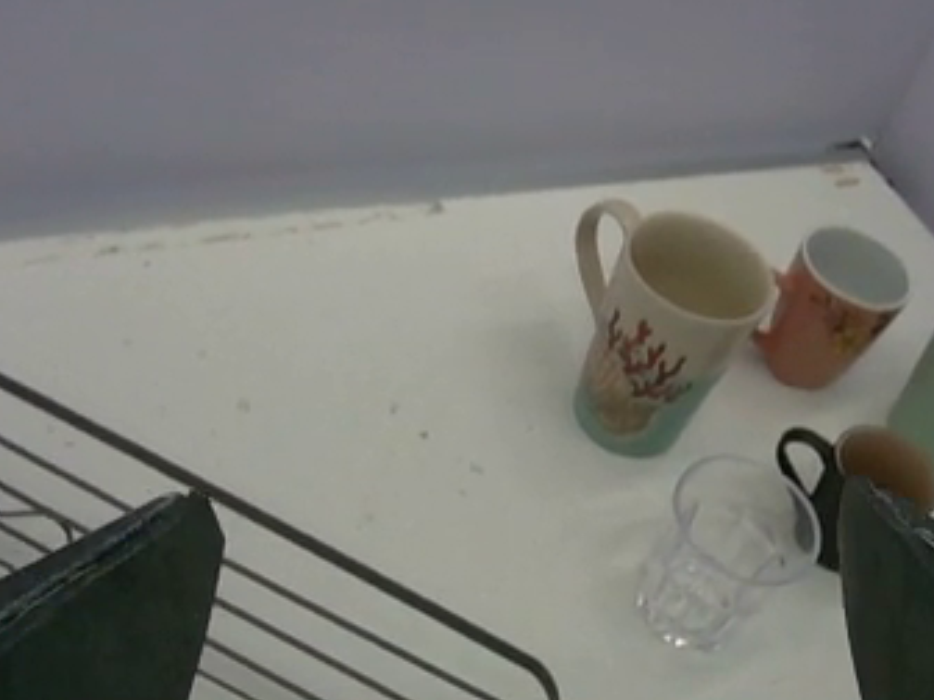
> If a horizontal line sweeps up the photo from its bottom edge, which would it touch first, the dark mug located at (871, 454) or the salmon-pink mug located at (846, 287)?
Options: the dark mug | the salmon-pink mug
the dark mug
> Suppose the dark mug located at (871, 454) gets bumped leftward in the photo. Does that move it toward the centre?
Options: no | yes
yes
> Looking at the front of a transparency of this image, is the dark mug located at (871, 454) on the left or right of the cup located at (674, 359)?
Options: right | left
right
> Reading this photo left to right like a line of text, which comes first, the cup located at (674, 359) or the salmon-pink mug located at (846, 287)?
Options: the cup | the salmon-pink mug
the cup
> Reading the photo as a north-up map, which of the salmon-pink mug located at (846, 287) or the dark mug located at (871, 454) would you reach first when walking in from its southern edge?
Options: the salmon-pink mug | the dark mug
the dark mug
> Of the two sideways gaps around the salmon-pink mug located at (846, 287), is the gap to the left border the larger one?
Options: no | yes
yes
